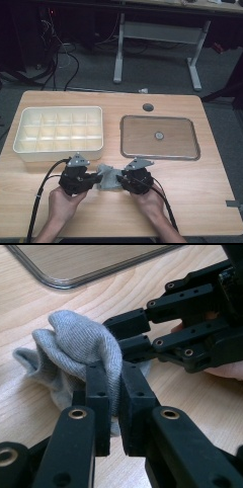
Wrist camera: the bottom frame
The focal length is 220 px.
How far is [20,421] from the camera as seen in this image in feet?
0.475

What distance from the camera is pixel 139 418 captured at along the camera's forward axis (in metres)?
0.069

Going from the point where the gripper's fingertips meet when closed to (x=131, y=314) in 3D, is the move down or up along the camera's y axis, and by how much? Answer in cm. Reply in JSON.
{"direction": "up", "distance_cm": 5.1}

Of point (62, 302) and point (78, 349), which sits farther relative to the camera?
point (62, 302)

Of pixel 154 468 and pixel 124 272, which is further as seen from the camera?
pixel 124 272

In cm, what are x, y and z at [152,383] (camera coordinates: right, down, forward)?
(2.7, 1.5, 20.7)

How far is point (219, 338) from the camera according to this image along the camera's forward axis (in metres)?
0.145

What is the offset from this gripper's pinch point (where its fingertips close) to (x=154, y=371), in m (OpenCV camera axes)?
(0.037, -0.003, 0.102)

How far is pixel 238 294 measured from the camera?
0.157 metres

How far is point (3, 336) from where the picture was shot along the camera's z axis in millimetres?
171

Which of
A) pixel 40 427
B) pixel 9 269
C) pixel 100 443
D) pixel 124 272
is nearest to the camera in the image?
pixel 100 443

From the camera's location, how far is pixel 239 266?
0.425 ft

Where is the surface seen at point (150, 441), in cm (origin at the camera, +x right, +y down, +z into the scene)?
(0.8, 2.3, 6.8)

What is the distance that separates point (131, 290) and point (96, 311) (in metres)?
0.063

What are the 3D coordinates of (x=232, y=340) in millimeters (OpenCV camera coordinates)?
(66, -16, 144)

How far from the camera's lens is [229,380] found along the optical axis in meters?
0.249

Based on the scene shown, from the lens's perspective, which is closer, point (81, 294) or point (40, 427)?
point (40, 427)

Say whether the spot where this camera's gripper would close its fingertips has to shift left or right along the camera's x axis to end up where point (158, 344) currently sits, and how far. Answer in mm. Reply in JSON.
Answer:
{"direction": "right", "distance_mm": 33}

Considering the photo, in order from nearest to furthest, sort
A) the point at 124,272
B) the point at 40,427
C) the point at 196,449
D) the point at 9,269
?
the point at 196,449
the point at 40,427
the point at 9,269
the point at 124,272

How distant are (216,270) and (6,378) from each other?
18.1cm

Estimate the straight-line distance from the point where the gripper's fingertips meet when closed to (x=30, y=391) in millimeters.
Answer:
76

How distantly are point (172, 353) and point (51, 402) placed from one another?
3.76 inches

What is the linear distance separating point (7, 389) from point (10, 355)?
1.16 inches

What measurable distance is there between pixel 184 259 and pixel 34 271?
237 millimetres

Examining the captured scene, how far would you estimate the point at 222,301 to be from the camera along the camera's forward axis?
0.172 metres

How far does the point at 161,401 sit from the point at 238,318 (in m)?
0.089

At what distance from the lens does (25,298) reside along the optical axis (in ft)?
0.655
